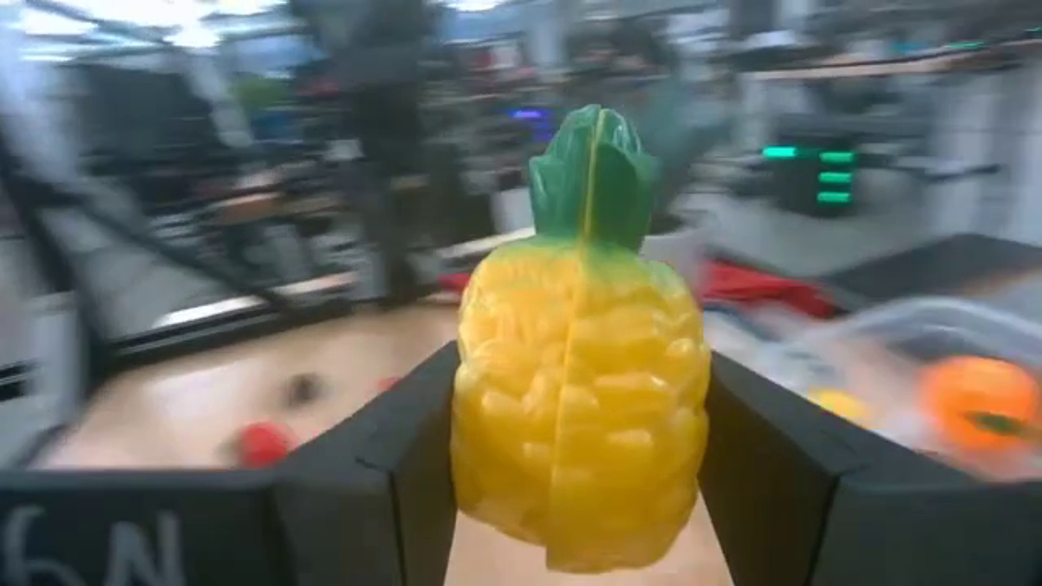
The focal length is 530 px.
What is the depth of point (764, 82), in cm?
326.5
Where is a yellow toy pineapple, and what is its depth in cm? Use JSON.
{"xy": [582, 352], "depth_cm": 8.1}
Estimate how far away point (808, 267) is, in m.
2.669
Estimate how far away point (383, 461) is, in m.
0.062
